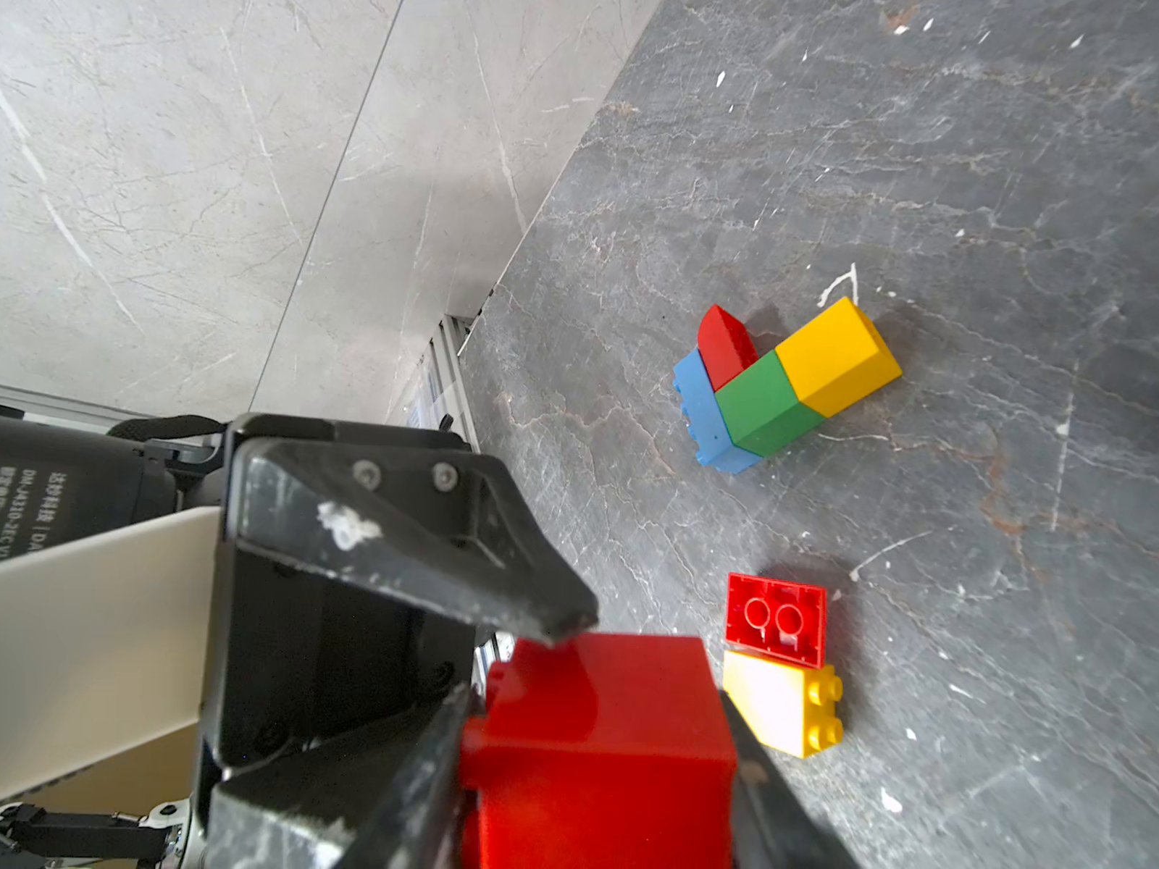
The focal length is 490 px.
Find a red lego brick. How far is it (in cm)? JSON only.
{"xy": [598, 738], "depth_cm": 7.8}
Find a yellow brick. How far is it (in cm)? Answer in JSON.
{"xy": [787, 704], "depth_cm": 20.6}
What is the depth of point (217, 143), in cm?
47.7
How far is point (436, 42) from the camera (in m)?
0.478
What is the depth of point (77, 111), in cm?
43.2
